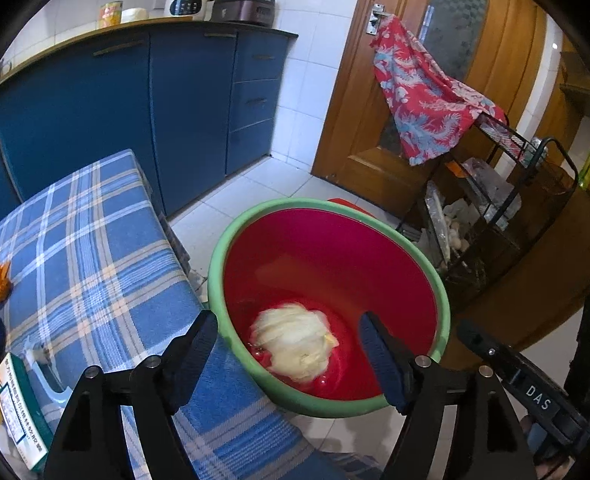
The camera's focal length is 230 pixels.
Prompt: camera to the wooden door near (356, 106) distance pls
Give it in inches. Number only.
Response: 37.8

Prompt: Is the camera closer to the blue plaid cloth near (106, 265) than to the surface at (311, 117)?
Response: yes

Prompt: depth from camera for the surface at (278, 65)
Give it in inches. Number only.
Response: 37.1

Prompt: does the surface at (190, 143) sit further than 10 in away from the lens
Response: yes

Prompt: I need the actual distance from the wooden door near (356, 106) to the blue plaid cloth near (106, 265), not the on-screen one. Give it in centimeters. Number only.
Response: 113.7

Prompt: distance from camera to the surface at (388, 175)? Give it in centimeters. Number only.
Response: 110.4

